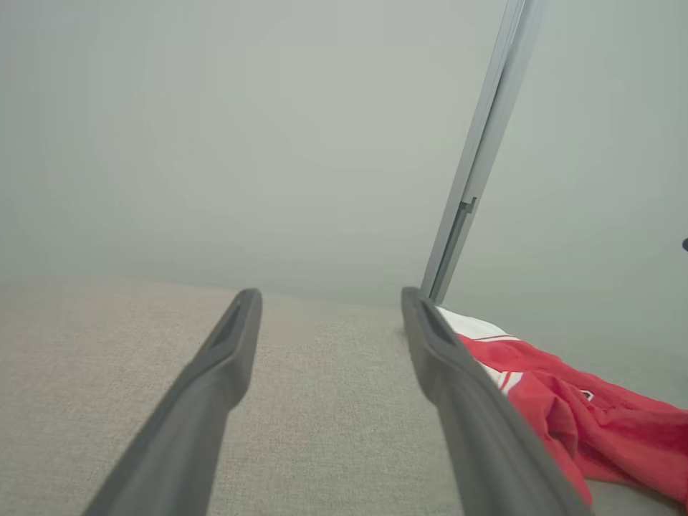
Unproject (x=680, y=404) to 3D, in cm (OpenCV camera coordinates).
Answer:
(39.0, 17.0, 40.3)

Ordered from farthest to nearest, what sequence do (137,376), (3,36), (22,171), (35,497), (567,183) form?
(567,183) → (22,171) → (3,36) → (137,376) → (35,497)

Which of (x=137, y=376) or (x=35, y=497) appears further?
(x=137, y=376)

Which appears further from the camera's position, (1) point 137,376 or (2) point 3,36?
(2) point 3,36

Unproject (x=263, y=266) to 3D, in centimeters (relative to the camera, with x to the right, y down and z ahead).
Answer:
(-16.6, 1.8, 72.9)

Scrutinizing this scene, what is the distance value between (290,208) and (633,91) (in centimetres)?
71.1

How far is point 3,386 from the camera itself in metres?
0.26

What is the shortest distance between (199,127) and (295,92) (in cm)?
18.0

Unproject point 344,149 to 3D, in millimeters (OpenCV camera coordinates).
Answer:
(0, -203, 662)

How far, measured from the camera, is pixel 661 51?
0.65 metres

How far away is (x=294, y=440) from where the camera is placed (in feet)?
0.85

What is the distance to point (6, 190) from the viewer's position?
604mm

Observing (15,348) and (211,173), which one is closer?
(15,348)

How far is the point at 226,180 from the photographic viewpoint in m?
0.65

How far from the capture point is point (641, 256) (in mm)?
812

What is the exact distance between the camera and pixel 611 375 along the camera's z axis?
1.434 ft

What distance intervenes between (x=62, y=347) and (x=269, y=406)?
19.8 cm

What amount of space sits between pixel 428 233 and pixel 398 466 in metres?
0.55

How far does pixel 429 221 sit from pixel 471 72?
11.37 inches

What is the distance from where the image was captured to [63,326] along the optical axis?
0.34 m

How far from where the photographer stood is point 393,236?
0.74 meters

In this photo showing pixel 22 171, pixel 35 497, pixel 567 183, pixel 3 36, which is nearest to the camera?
pixel 35 497

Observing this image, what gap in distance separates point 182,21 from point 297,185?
323 mm
